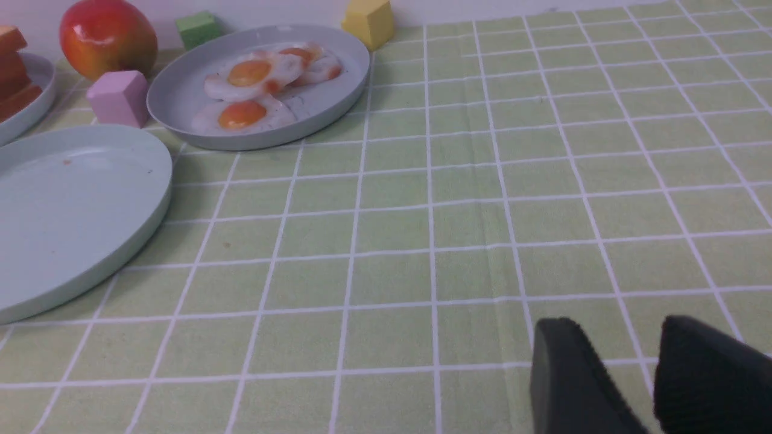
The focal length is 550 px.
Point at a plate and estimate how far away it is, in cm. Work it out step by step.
Position in the image: (320, 101)
Edge pixels: (149, 112), (369, 64)
Apparent size = sqrt((369 - 149)^2 + (112 - 64)^2) = 225 px
Real size ≈ 18.2 cm
Depth = focal length * real size / apparent size = 550 * 18.2 / 225 = 44.5 cm
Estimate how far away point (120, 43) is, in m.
0.47
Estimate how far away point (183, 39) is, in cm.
51.9
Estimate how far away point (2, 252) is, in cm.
35.9
